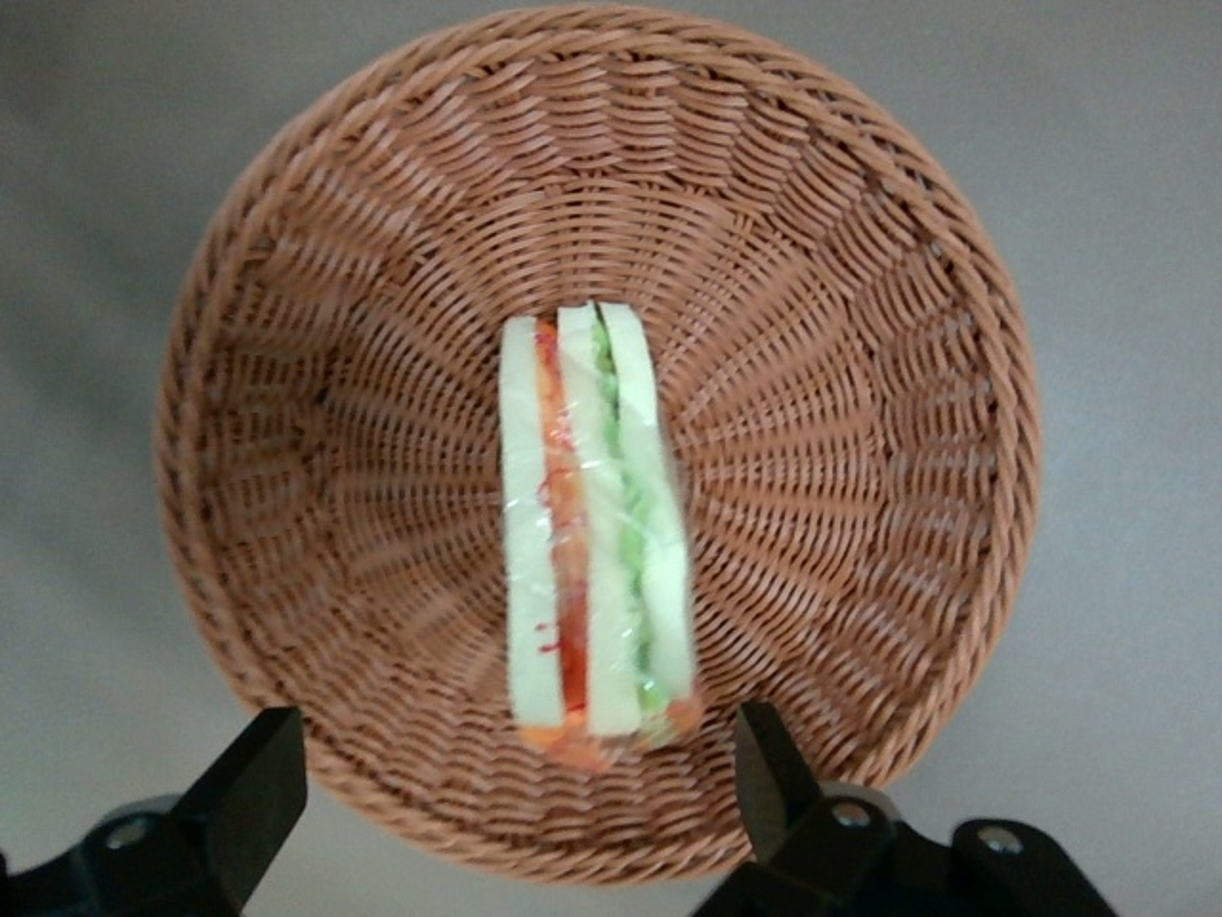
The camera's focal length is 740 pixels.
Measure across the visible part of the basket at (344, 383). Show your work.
Real size: about 28.9 cm
Edges: (210, 648), (982, 233)
Size in the image = sqrt((982 - 210)^2 + (648 - 233)^2) = 876 px
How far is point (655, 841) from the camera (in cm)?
26.9
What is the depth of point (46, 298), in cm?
29.7
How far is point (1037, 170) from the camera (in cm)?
27.1
